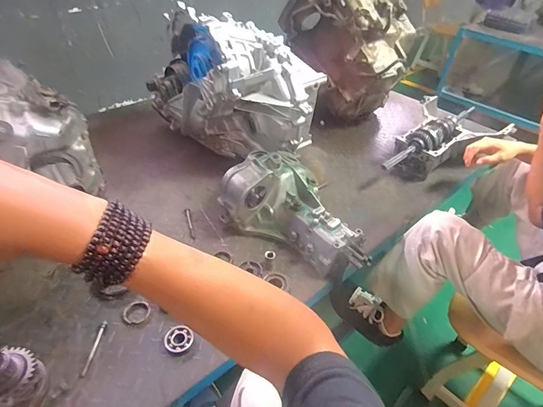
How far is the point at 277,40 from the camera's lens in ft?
3.052

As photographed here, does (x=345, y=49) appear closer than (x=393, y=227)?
No

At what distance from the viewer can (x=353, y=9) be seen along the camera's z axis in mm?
1096

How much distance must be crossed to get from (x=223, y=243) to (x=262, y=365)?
0.547m

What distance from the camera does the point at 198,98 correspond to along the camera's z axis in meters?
0.964

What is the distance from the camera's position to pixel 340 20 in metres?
1.128

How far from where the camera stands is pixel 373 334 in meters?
1.182

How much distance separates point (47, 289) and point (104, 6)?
2285mm

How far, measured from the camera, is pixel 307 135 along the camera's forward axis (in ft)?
3.536

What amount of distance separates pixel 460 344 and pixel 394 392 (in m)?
0.355

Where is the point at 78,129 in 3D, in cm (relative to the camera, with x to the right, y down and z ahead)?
(-44.1, -16.9, 81.7)

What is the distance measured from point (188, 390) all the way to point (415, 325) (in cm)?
118.3

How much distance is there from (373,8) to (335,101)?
0.311 m

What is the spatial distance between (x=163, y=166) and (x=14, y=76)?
0.472 meters

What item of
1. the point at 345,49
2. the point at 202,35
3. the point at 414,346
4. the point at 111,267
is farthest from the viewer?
the point at 414,346

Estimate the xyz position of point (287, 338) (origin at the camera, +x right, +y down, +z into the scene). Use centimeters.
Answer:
(1.4, 12.3, 32.4)

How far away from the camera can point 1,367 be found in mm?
382

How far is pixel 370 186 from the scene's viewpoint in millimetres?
1055

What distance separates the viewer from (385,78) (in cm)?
118.1

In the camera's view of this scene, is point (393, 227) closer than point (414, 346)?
Yes

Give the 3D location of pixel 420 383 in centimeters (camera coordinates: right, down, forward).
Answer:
(52.8, 63.6, 126.2)

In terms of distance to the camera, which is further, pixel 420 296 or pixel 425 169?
pixel 425 169

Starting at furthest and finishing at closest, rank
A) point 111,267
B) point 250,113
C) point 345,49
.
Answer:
point 345,49
point 250,113
point 111,267
